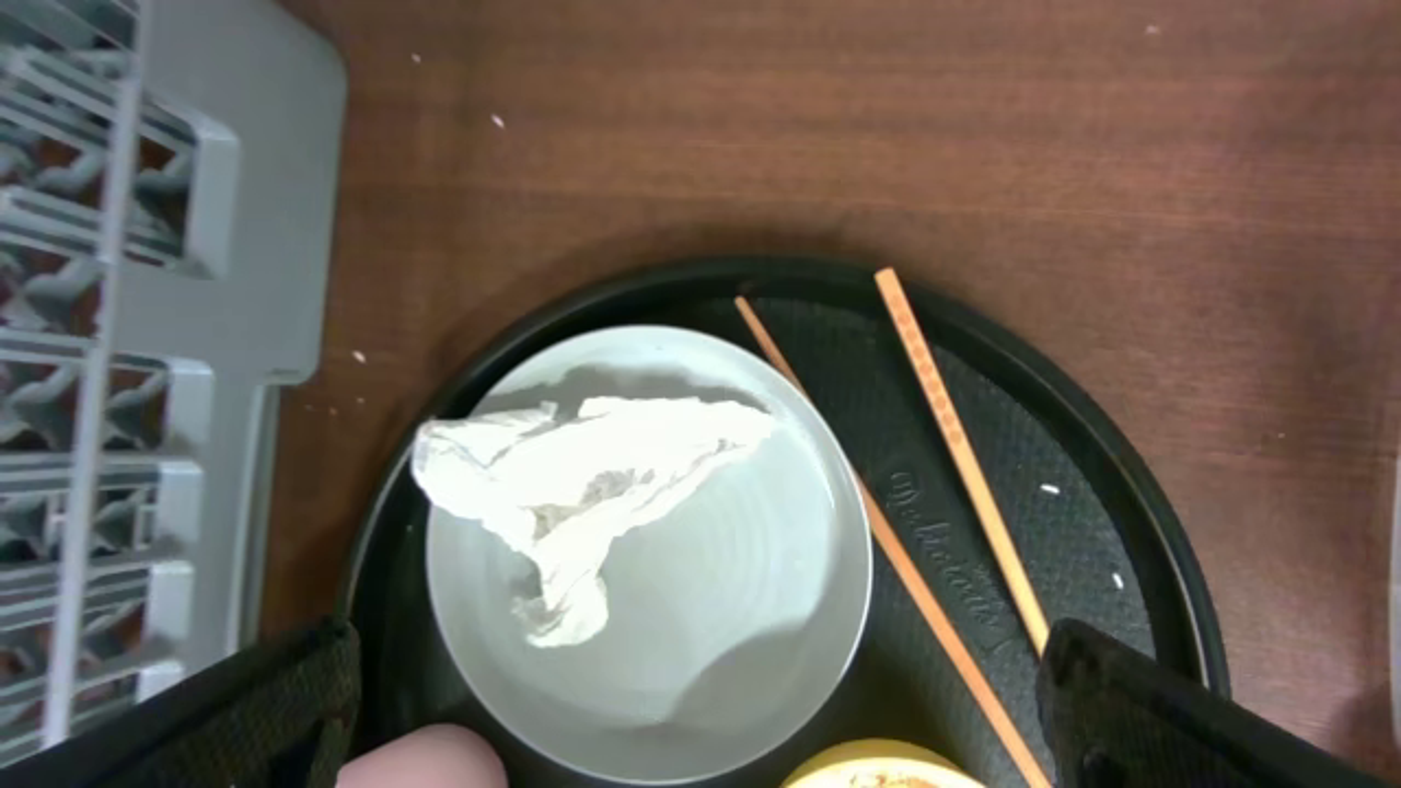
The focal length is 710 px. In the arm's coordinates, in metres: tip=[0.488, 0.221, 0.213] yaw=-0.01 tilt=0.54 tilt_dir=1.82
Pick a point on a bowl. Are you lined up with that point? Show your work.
Bowl: pixel (653, 703)
Where the gripper would land: (769, 521)
Error right in the picture ≈ -0.050 m
Error up in the picture ≈ -0.079 m
Picture right, in the arm's axes = (cos(yaw), sin(yaw)) = (cos(-0.01), sin(-0.01)) = (1.000, -0.010)
Picture up, in the arm's axes = (-sin(yaw), cos(yaw)) = (0.010, 1.000)
Move = error right × picture right + error up × picture up = -0.050 × (1.000, -0.010) + (-0.079) × (0.010, 1.000) = (-0.051, -0.079) m
Target = tip + move = (0.488, 0.221) + (-0.051, -0.079) = (0.437, 0.142) m
Distance to move = √((-0.051)² + (-0.079)²) = 0.094 m
Lined up (within 0.02 m)? 0.094 ≥ 0.02, so no
